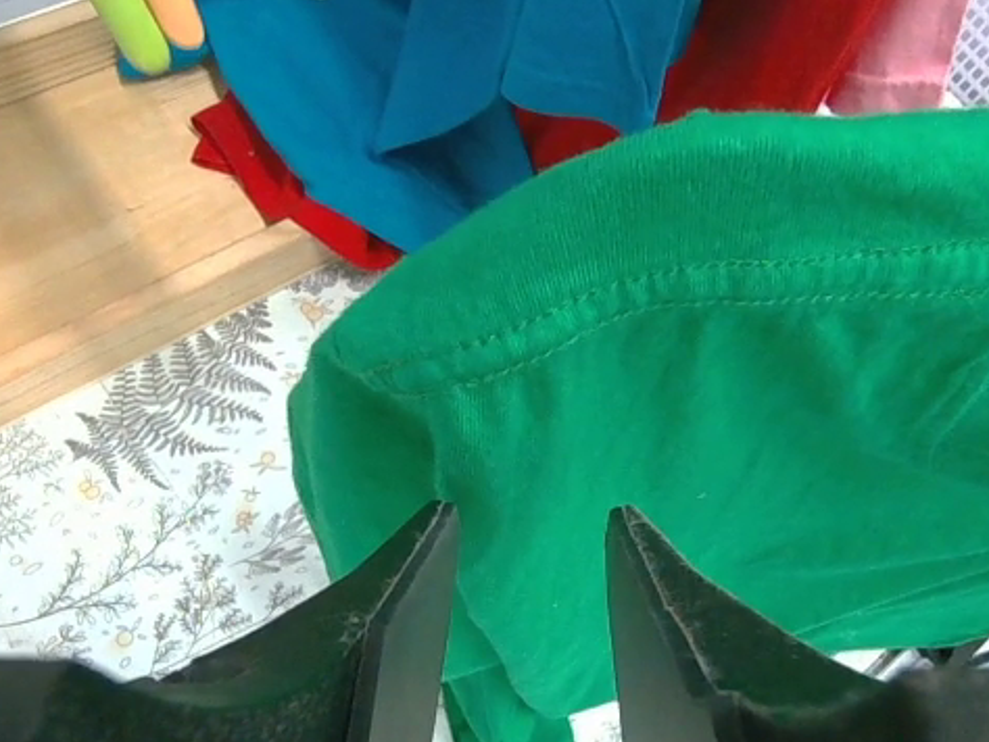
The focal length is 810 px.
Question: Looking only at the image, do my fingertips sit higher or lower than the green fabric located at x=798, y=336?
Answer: lower

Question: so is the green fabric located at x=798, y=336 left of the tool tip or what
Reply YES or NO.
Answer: NO

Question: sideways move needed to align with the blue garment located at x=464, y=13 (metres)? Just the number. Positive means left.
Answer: 0.042

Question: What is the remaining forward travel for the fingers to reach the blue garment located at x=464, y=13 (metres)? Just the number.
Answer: 0.424

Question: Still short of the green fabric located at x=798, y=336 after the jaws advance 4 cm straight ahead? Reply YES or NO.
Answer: NO

